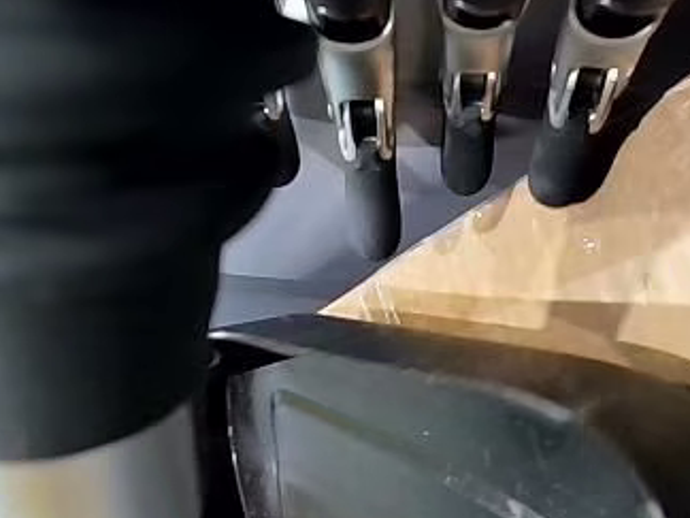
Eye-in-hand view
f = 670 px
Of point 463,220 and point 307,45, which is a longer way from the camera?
point 463,220

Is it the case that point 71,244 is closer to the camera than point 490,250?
yes

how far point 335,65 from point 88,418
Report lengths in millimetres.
~89 millimeters

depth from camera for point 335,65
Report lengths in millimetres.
~131 millimeters

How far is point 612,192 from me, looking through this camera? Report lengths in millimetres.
~145 millimeters

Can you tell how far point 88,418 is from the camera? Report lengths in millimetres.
~63 millimeters

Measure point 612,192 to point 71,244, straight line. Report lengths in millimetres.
~121 millimeters

